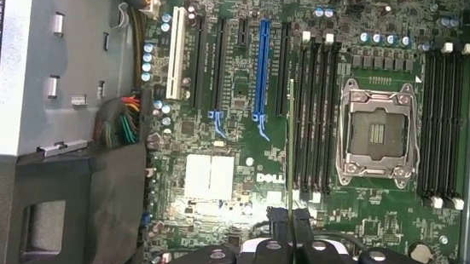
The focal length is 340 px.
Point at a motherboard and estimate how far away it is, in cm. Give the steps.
Position in the image: (374, 60)
Edges: (154, 107), (466, 123)
Size in the image = √((466 - 154)² + (123 - 107)²) = 312 px
Real size ≈ 30.4 cm
Depth = focal length × real size / size in the image = 340 × 30.4 / 312 = 33.1 cm
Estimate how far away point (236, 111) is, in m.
0.325
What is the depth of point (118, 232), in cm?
25.2
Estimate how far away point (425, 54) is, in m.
0.331
